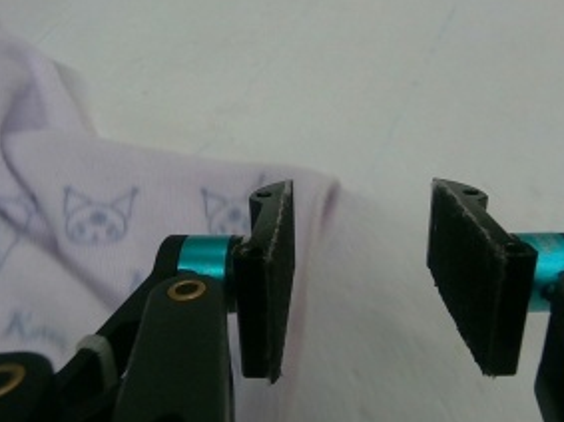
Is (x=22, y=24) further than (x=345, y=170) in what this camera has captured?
Yes

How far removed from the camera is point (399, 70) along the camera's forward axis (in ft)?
0.642

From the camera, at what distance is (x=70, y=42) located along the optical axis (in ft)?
0.809

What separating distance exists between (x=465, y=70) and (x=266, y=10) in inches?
4.33

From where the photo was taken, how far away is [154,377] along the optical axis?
0.175 feet

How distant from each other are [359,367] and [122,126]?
0.152 metres

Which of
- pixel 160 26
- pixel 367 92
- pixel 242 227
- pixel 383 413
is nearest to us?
pixel 383 413

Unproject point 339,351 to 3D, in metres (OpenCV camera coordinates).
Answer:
(0.020, 0.047, 0.145)

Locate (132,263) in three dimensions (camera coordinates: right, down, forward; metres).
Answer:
(-0.053, 0.019, 0.160)

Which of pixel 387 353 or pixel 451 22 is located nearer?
pixel 387 353

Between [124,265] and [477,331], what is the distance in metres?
0.123

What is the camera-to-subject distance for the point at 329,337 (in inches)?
5.81

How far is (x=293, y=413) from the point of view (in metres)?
0.139

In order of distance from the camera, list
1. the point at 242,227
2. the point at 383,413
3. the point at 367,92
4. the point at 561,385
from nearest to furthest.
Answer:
the point at 561,385 < the point at 383,413 < the point at 242,227 < the point at 367,92

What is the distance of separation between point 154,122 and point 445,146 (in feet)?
0.434

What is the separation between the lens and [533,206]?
0.508ft

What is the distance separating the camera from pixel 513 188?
160 millimetres

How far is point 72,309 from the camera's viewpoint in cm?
14.8

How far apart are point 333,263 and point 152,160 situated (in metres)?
0.086

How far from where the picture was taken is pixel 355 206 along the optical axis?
0.168m

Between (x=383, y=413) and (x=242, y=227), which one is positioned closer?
(x=383, y=413)

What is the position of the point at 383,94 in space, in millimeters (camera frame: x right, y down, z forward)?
(46, -53, 191)

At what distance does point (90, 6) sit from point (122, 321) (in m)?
0.250
